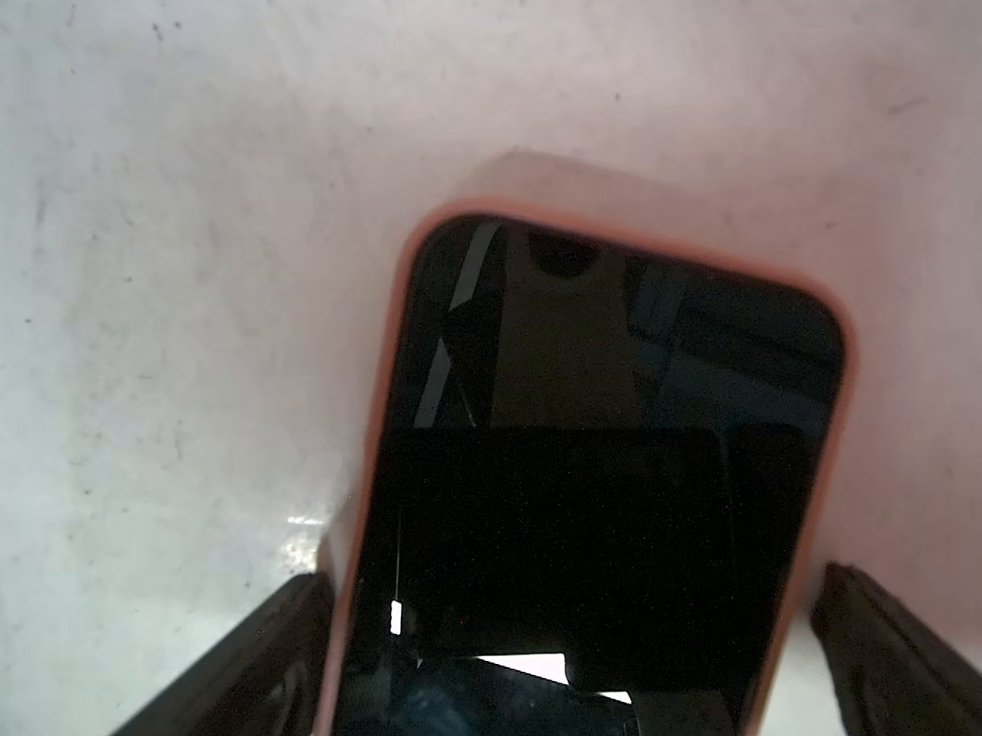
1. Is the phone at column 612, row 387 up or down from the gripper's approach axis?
Up
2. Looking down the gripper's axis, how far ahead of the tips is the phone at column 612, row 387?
About 0.013 m
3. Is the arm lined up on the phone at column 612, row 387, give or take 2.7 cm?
No
